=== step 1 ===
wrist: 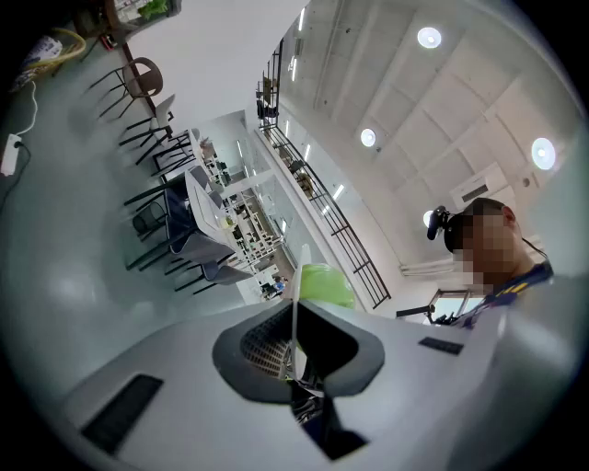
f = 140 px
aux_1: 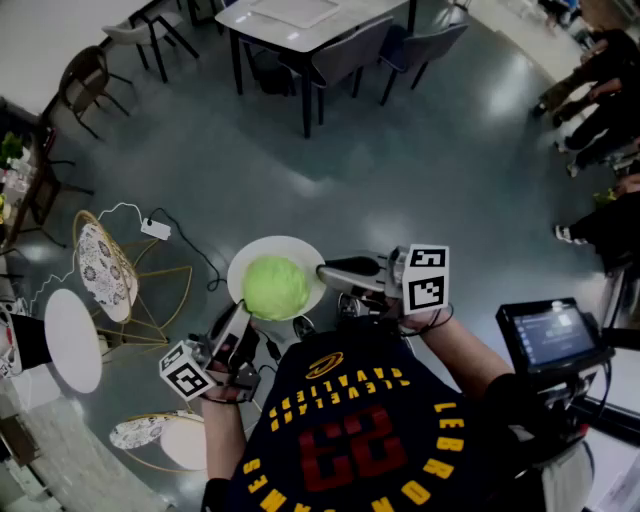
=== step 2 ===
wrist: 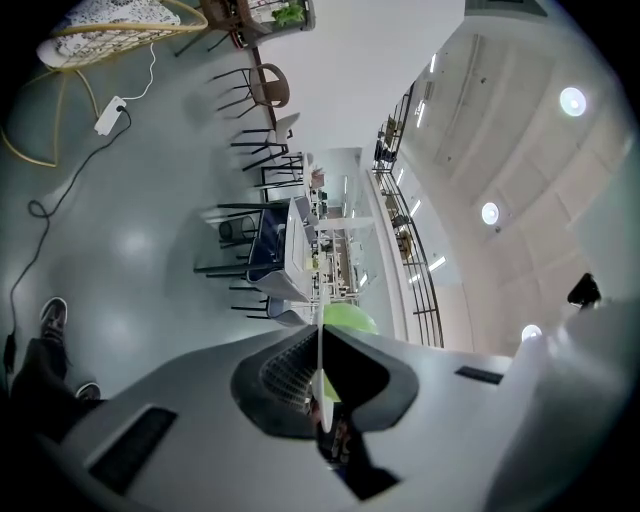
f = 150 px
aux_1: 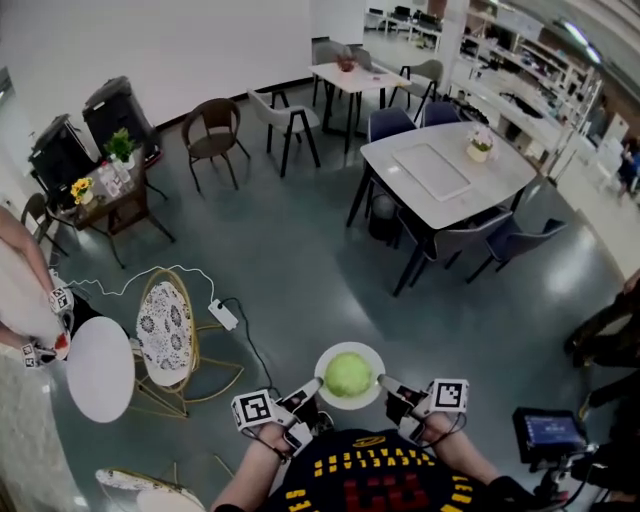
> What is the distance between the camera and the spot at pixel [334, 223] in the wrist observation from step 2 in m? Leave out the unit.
4.22
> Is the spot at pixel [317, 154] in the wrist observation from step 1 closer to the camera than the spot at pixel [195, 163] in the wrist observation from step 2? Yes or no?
No
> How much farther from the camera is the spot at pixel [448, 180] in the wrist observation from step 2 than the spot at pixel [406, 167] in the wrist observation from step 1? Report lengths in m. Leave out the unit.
0.69
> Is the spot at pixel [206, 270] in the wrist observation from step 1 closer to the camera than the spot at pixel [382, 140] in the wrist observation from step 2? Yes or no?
Yes
